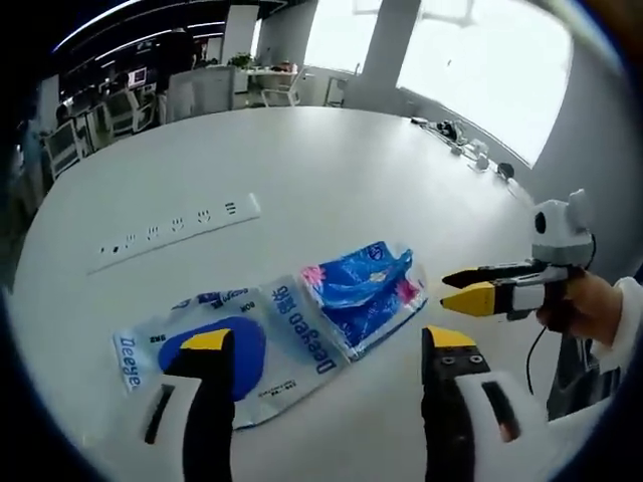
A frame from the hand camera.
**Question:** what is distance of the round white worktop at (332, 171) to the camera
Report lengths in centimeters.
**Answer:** 40.7

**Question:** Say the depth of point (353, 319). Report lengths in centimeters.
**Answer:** 20.1

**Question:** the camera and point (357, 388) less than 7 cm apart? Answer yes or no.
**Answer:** no

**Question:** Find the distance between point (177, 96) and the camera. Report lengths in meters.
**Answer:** 0.808

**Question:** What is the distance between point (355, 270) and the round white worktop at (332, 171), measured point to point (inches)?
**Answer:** 9.4

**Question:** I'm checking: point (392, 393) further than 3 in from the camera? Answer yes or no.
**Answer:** yes

